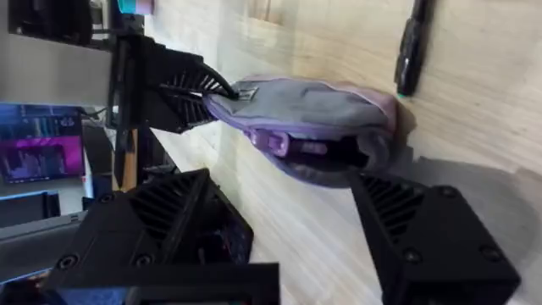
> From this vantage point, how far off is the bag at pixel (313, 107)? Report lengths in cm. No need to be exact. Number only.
23
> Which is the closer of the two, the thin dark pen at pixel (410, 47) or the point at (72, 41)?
thin dark pen at pixel (410, 47)
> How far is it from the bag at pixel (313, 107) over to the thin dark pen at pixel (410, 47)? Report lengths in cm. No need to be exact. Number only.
8
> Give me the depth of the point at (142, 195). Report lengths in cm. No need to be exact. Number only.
15
